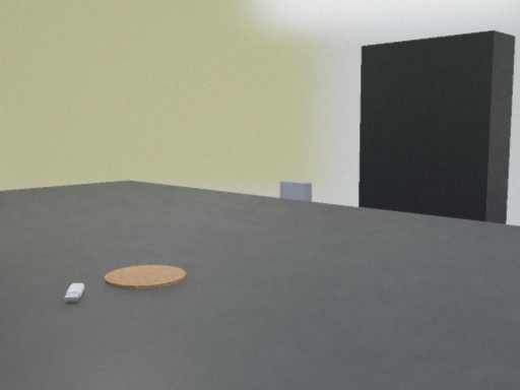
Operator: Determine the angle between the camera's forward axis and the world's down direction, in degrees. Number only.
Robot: 83
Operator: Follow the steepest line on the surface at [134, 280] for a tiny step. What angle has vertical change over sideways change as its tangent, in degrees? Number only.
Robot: 1
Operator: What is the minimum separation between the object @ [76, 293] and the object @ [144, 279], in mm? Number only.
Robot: 28
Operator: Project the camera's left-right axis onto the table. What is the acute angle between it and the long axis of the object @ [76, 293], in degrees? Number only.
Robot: 81
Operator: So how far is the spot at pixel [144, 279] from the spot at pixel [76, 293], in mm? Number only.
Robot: 81
